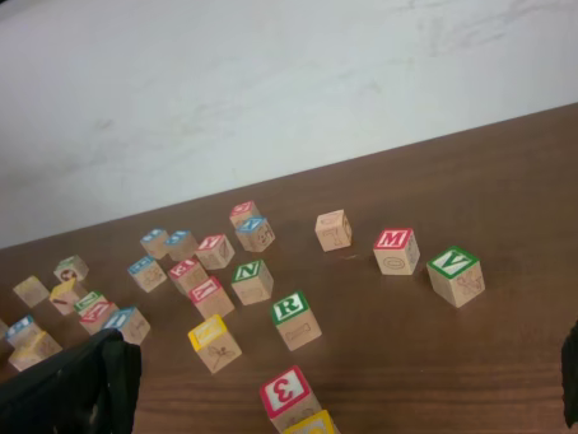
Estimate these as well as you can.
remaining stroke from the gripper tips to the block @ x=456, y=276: 18.7 cm
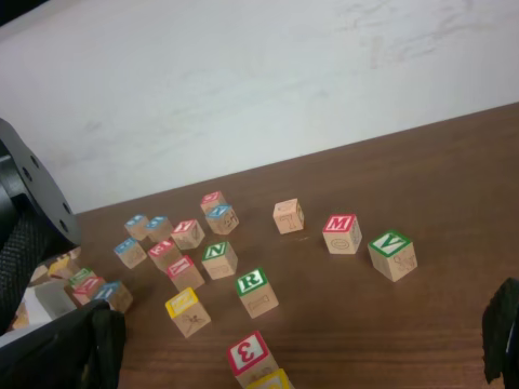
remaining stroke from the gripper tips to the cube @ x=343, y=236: 24.2 cm
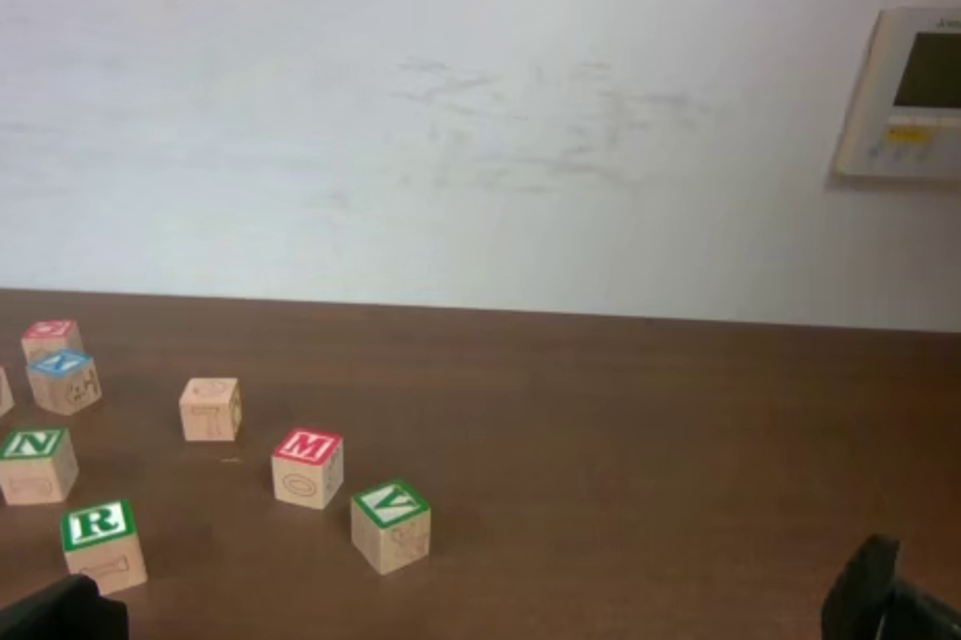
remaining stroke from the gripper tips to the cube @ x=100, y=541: 17.4 cm
